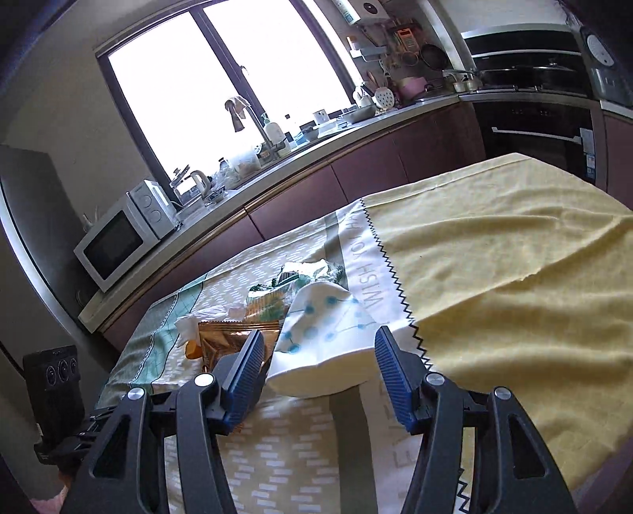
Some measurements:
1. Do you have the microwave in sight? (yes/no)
yes
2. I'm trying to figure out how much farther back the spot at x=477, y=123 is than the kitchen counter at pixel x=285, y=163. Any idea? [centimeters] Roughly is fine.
20
